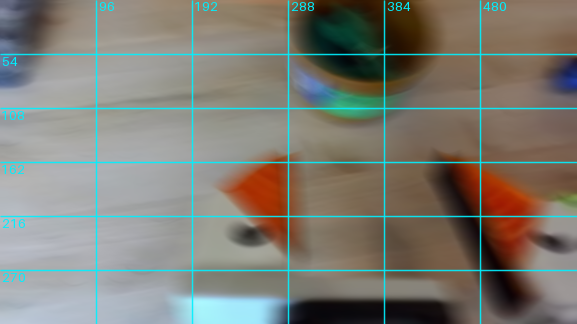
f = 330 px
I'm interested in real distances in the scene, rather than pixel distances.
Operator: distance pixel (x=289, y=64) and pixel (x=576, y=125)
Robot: 270 mm
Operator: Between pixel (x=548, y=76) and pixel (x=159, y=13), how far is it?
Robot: 391 mm
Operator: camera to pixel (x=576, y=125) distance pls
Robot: 301 mm
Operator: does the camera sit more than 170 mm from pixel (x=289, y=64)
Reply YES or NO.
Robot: YES
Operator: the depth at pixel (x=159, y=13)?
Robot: 328 mm
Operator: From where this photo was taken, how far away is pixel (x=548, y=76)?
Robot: 324 mm
